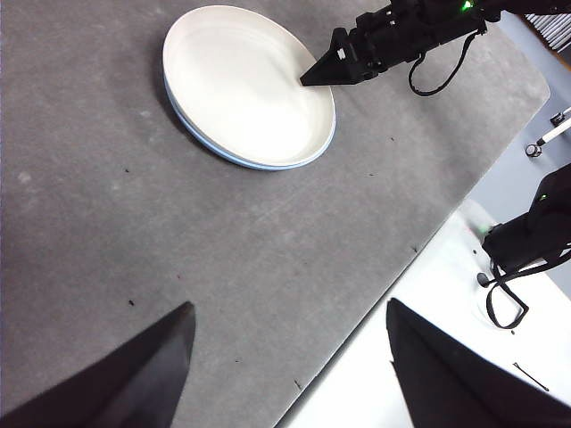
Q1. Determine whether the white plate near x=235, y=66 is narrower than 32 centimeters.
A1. yep

